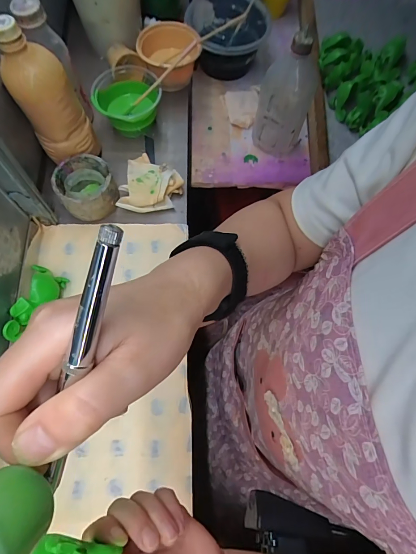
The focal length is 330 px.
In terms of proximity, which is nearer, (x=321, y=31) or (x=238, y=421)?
(x=238, y=421)

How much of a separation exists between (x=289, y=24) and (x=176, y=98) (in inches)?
16.15

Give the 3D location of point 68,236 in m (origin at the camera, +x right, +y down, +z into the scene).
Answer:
(-0.225, -0.065, 0.525)

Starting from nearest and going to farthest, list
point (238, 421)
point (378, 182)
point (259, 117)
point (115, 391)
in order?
point (115, 391) < point (378, 182) < point (238, 421) < point (259, 117)

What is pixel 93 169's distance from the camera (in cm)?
53.0

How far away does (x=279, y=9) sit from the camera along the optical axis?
76.4 cm

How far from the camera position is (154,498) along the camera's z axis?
0.248 metres

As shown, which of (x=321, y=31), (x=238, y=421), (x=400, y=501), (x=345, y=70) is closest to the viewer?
(x=400, y=501)

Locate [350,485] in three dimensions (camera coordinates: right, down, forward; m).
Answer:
(0.091, 0.133, 0.207)

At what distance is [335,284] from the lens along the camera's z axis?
233 millimetres

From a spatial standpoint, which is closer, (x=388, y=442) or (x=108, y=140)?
(x=388, y=442)

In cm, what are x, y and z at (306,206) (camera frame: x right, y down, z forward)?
(8.3, -6.0, 27.6)

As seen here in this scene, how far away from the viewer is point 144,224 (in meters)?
0.534

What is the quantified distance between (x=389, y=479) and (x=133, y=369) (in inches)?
6.05

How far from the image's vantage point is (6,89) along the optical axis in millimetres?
431

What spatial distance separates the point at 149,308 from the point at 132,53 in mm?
623

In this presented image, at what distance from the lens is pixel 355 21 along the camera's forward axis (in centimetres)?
77.4

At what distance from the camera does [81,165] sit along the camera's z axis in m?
0.522

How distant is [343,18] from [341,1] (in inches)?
2.26

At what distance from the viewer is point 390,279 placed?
195mm

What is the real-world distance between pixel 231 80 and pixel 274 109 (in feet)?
0.750

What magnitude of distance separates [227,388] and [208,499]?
30.9 cm

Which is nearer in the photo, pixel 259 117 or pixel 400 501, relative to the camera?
pixel 400 501
